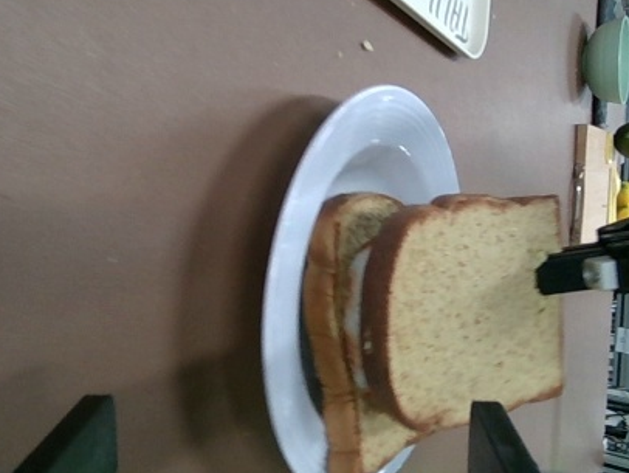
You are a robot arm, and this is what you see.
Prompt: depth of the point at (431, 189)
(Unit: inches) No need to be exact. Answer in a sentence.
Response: The point at (431, 189) is at a depth of 15 in.

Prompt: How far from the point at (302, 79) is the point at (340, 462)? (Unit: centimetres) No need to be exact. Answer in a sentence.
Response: The vector from the point at (340, 462) to the point at (302, 79) has a length of 19 cm.

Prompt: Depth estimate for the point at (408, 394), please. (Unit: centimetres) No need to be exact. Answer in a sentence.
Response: The point at (408, 394) appears at a camera distance of 28 cm.

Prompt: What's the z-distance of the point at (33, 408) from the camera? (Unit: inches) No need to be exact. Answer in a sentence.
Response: The estimated depth of the point at (33, 408) from the camera is 8 in.

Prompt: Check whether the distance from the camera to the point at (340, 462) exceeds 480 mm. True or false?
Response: false

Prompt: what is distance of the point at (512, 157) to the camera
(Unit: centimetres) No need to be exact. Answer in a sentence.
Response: The point at (512, 157) lies at roughly 62 cm from the camera.

